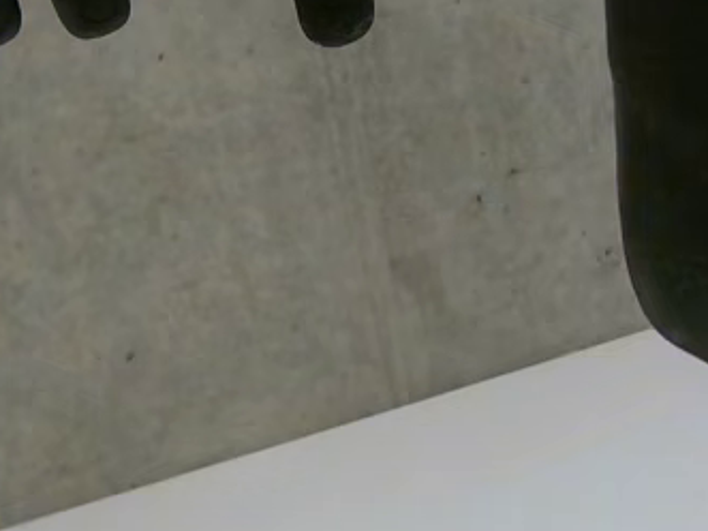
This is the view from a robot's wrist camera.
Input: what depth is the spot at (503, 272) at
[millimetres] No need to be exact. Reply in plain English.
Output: The scene depth at the spot at (503, 272) is 732mm.
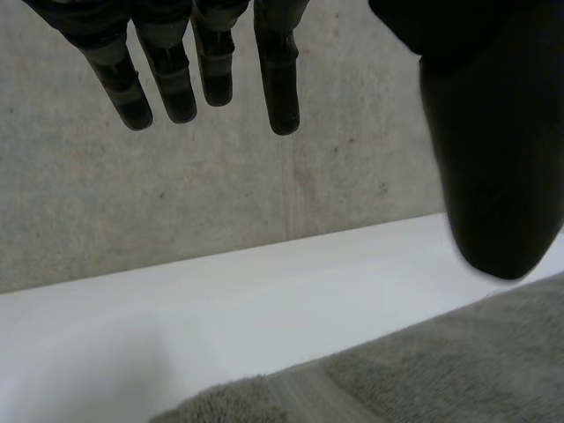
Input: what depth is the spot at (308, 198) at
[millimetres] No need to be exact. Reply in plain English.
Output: The scene depth at the spot at (308, 198) is 613mm.
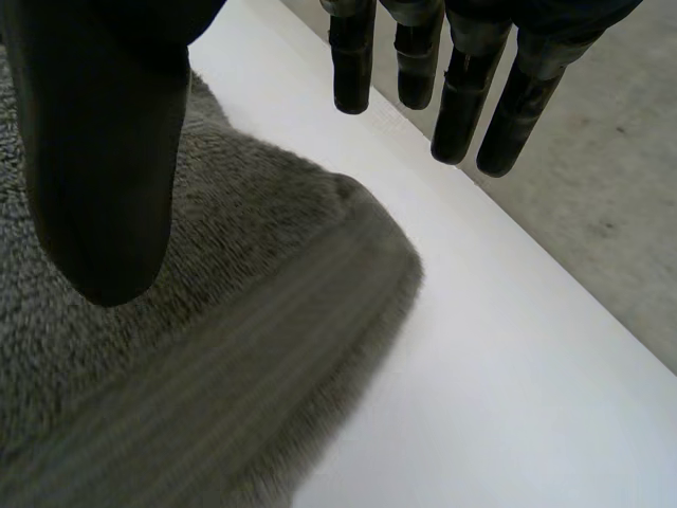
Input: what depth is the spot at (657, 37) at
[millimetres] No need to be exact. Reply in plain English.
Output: The scene depth at the spot at (657, 37) is 475mm.
